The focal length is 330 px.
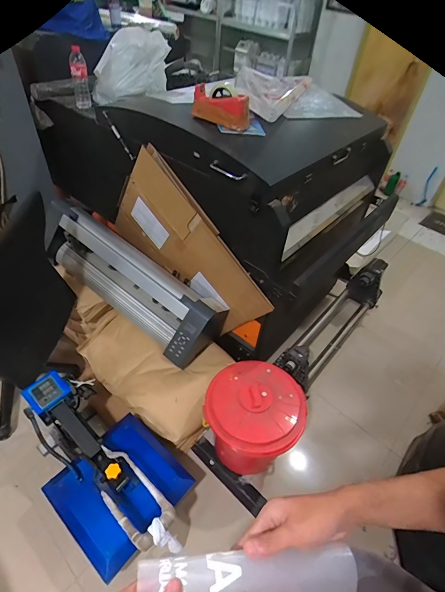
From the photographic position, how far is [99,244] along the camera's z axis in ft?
4.771

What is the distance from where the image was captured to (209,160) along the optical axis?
1.091m

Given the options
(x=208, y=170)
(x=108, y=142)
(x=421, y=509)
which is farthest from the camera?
(x=108, y=142)

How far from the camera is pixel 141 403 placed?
135.6 cm

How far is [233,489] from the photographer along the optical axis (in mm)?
1350

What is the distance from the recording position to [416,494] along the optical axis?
38.7 centimetres

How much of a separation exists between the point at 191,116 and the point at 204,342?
92.5 centimetres

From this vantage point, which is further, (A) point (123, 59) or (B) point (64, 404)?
(A) point (123, 59)

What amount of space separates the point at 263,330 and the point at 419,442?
2.693 ft

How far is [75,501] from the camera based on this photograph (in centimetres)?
112.1

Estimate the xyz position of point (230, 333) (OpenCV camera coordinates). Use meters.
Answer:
(0.038, 0.176, 1.540)

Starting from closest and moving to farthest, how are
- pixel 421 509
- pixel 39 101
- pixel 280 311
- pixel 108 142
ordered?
pixel 421 509 → pixel 280 311 → pixel 108 142 → pixel 39 101

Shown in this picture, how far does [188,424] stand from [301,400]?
0.461 meters

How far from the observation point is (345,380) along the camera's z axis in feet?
5.865

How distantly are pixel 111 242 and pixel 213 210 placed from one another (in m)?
0.526

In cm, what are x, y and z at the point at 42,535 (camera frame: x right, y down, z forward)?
(-64.1, 85.5, 117.8)

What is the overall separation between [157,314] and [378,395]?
4.085 feet

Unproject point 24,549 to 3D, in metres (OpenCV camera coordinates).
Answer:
(-0.691, 0.886, 1.153)

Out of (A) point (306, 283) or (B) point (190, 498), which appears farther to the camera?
(B) point (190, 498)

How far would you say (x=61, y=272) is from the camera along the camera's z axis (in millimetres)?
1627

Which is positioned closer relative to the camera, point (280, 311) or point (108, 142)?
point (280, 311)

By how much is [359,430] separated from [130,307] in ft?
4.178

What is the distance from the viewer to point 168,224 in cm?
139.4
